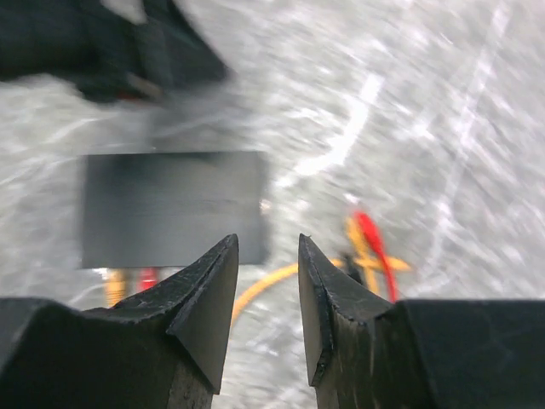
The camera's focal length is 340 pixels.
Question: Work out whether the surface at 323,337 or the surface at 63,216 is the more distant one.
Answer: surface at 63,216

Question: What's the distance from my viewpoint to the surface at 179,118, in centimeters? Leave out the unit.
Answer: 32.5

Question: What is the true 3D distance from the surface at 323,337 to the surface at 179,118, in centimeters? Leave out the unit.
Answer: 29.6

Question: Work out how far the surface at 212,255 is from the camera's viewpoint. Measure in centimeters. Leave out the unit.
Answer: 11.8

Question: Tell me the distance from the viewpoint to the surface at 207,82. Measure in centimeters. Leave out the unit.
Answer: 24.7

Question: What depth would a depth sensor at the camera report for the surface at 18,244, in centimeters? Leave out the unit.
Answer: 30.8

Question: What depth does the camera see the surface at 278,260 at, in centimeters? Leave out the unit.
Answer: 31.0

